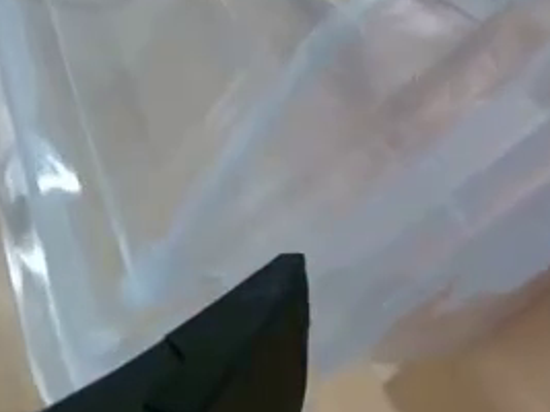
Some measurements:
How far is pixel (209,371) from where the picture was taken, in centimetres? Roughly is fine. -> 7 centimetres.
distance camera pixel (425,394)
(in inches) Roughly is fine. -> 10 inches.
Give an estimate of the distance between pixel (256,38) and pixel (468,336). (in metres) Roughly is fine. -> 0.19 metres.
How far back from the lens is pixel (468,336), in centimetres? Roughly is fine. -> 26 centimetres.
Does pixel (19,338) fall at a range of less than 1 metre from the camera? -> Yes.
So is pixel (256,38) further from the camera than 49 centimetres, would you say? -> No.
